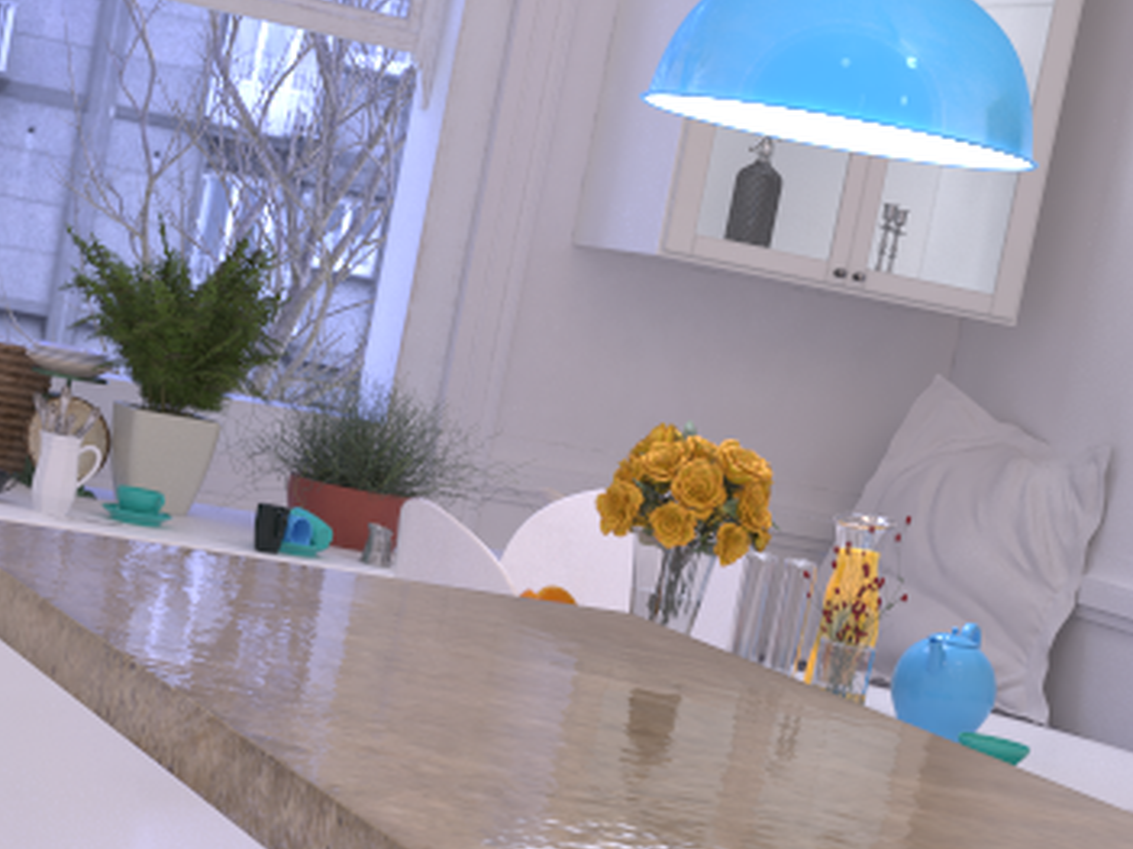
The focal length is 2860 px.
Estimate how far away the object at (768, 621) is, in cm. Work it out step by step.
Endpoints: (790, 557), (772, 669)
Real size ≈ 15.7 cm
Apparent size = sqrt((790 - 772)^2 + (669 - 557)^2) = 113 px
Distance = focal length * real size / apparent size = 2860 * 15.7 / 113 = 397.4 cm
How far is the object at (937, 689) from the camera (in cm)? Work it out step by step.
Endpoints: (956, 628), (955, 741)
Real size ≈ 15.2 cm
Apparent size = sqrt((956 - 955)^2 + (741 - 628)^2) = 113 px
Distance = focal length * real size / apparent size = 2860 * 15.2 / 113 = 384.7 cm
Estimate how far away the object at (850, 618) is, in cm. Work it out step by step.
Endpoints: (873, 515), (833, 692)
Real size ≈ 23.8 cm
Apparent size = sqrt((873 - 833)^2 + (692 - 515)^2) = 181 px
Distance = focal length * real size / apparent size = 2860 * 23.8 / 181 = 376.1 cm
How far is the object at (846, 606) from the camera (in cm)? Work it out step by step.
Endpoints: (869, 515), (836, 693)
Real size ≈ 25.2 cm
Apparent size = sqrt((869 - 836)^2 + (693 - 515)^2) = 181 px
Distance = focal length * real size / apparent size = 2860 * 25.2 / 181 = 398.2 cm
